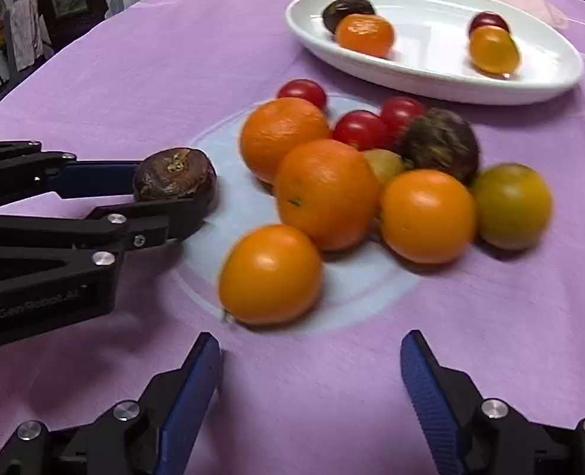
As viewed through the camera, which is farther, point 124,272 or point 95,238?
point 124,272

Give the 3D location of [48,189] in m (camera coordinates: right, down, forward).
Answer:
(-0.116, -0.023, 0.144)

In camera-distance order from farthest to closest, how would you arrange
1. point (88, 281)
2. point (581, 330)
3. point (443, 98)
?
point (443, 98)
point (581, 330)
point (88, 281)

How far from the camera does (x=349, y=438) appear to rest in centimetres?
10.6

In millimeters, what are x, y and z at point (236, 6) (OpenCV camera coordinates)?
(-75, -294, 392)

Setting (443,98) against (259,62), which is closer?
(443,98)

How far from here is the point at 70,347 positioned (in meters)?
0.14

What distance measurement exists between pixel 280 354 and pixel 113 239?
0.235ft

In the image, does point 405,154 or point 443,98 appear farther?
point 443,98

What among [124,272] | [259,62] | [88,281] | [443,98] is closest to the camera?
[88,281]

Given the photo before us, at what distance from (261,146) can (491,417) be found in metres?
0.14

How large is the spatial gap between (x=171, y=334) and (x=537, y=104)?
0.27 metres

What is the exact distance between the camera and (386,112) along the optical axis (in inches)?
7.19

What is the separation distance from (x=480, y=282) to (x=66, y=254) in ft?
0.49

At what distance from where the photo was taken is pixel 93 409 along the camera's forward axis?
0.390 feet

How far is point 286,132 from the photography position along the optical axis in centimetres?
16.0

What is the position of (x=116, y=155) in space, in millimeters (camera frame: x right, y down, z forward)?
(-120, -56, 223)

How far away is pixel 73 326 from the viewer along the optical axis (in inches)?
5.66

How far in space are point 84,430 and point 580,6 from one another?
69.2 centimetres

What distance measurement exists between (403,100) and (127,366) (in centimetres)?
18.7

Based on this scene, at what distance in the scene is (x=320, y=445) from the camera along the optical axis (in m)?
0.11

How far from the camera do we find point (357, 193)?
5.14 inches

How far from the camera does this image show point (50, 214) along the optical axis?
0.641 feet
